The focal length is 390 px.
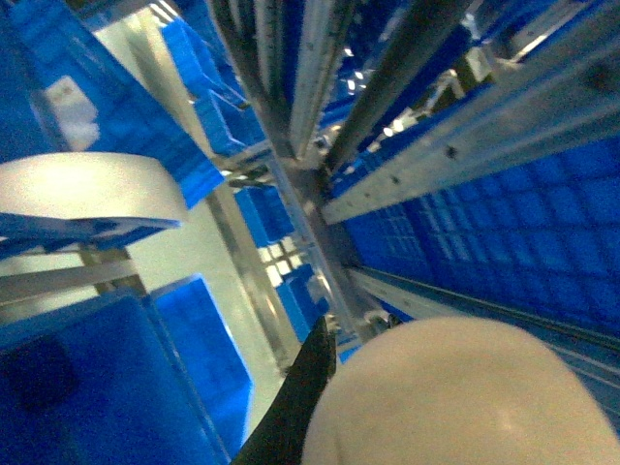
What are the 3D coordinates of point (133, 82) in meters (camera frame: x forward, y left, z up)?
(0.551, 0.268, 0.224)

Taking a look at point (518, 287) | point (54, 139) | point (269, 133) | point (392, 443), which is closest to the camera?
point (392, 443)

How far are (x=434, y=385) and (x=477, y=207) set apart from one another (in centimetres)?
27.6

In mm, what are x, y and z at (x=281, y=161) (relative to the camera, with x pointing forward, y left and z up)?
(813, 81, 163)

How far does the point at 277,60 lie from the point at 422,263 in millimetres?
458

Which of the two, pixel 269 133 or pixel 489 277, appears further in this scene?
pixel 269 133

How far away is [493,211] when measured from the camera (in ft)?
0.983

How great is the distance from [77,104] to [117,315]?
299mm

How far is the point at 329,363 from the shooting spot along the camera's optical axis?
8.9cm

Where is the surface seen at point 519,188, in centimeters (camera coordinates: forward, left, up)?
(26.1, -13.5, 3.4)

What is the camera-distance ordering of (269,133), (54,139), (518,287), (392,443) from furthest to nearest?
(269,133) → (54,139) → (518,287) → (392,443)

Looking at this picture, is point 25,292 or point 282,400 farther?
point 25,292

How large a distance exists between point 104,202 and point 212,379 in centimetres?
56.8

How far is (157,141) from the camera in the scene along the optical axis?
56.8 centimetres

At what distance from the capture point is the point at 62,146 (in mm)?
511

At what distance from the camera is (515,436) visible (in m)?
0.065

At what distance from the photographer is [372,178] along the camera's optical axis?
15.61 inches

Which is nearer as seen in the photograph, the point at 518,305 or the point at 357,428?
the point at 357,428

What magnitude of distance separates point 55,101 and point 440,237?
53.4cm

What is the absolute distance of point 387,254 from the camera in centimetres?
62.7

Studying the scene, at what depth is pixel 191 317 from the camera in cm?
90.4

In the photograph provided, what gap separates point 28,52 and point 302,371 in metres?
0.651

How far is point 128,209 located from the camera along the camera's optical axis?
0.487 metres
